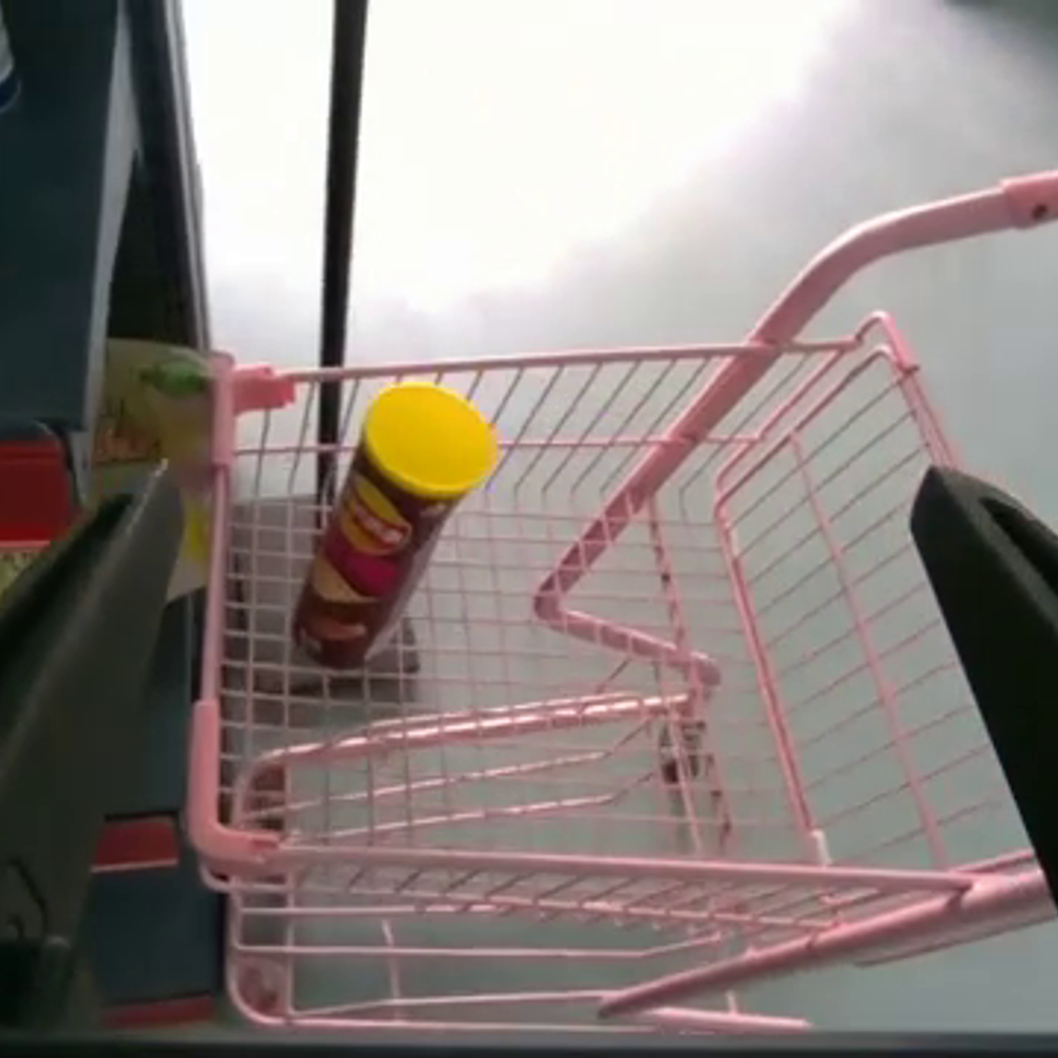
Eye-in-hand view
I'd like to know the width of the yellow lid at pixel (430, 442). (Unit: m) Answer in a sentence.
The true width of the yellow lid at pixel (430, 442) is 0.068 m.

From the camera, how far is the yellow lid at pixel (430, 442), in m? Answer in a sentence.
The photo places the yellow lid at pixel (430, 442) at a depth of 0.487 m.

